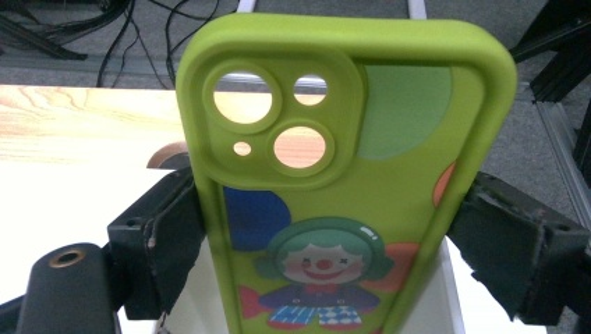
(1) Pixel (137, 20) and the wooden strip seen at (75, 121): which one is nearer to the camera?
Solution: The wooden strip seen at (75, 121)
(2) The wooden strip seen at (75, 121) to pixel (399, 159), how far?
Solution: 31.0 centimeters
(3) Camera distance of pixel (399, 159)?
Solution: 7.5 centimeters
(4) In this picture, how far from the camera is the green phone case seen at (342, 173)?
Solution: 7.6 centimeters
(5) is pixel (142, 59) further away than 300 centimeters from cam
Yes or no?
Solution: No
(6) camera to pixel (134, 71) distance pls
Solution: 116.6 centimeters
